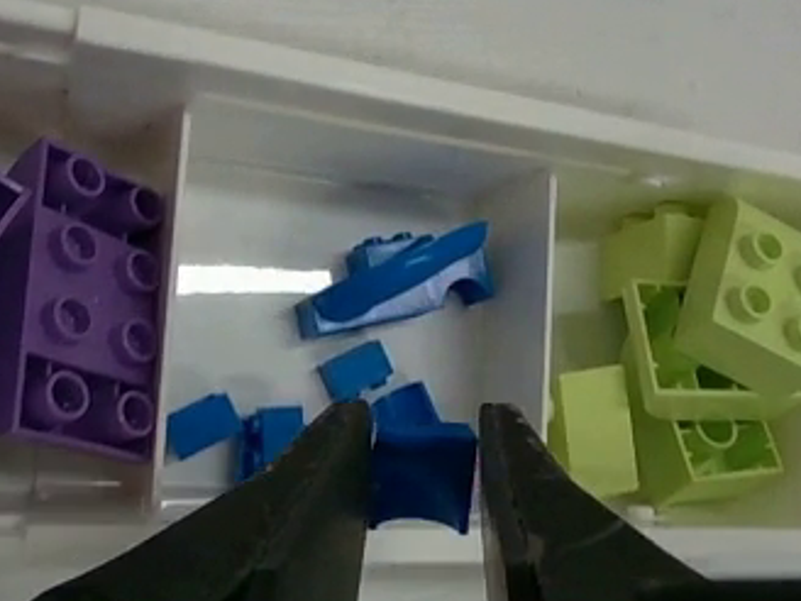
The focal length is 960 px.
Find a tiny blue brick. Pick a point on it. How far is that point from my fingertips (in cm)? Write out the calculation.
Where the fingertips would meet: at (436, 423), depth ≈ 14.9 cm
Tiny blue brick: at (362, 367), depth ≈ 23.8 cm
Ahead = object depth - fingertip depth = 23.8 - 14.9 = 8.9 cm
Right of the fingertips ≈ -2.2 cm
Down from the fingertips ≈ -0.4 cm
Distance = sqrt(ahead^2 + right^2 + down^2) = sqrt(8.9^2 + (-2.2)^2 + (-0.4)^2) = 9.2 cm
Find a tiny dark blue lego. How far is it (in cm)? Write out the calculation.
Pixel: (401, 279)
Edge pixels: (385, 239), (401, 318)
Size in pixels = sqrt((401 - 385)^2 + (318 - 239)^2) = 81 px
Real size ≈ 2.0 cm
Distance = focal length * real size / size in pixels = 960 * 2.0 / 81 = 23.7 cm
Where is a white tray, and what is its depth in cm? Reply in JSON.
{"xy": [286, 152], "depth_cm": 22.5}
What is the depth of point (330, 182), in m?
0.242
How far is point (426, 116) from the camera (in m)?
0.203
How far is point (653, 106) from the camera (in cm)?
29.9
